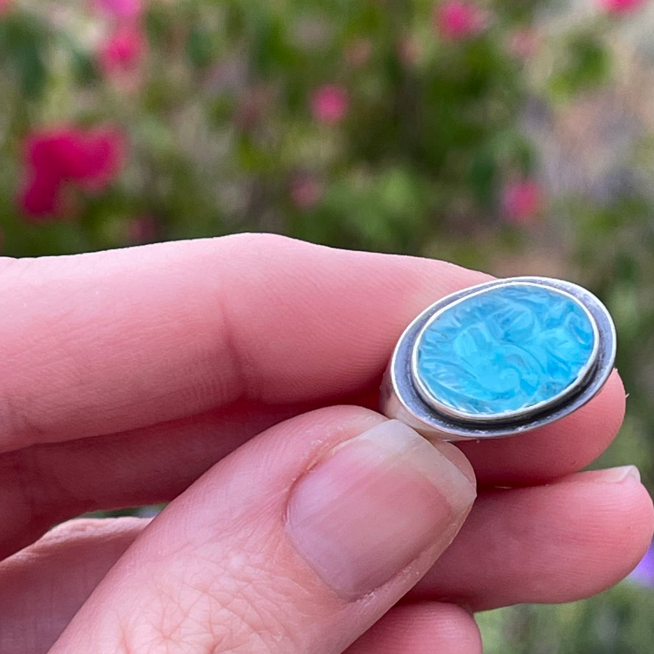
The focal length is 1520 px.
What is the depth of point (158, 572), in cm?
12.0
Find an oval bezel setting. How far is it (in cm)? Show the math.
Pixel: (497, 424)
Edges: (380, 403), (614, 341)
Span in pixels = sqrt((614 - 380)^2 + (403 - 341)^2) = 242 px
True span: about 1.9 cm
Depth = focal length * true span / span in pixels = 1520 * 1.9 / 242 = 11.9 cm
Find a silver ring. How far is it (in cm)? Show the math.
Pixel: (500, 359)
Edges: (380, 394), (612, 325)
Span in pixels = sqrt((612 - 380)^2 + (394 - 325)^2) = 242 px
True span: about 2.0 cm
Depth = focal length * true span / span in pixels = 1520 * 2.0 / 242 = 12.6 cm
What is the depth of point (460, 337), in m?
0.126
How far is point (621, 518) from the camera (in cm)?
14.6
